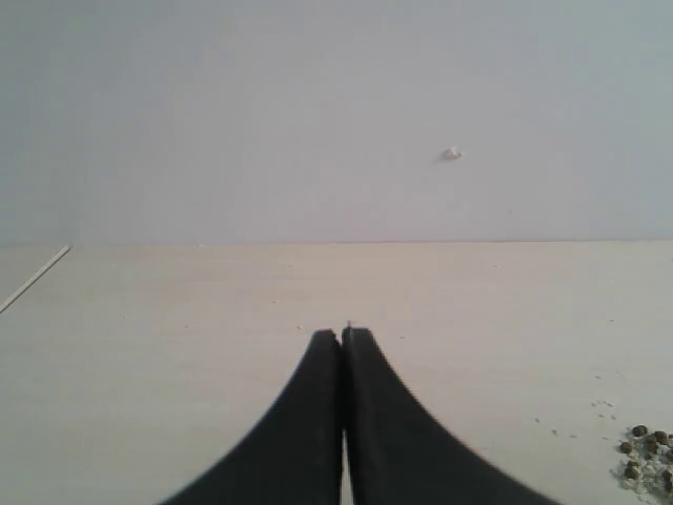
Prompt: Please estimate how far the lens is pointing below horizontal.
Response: roughly 25°

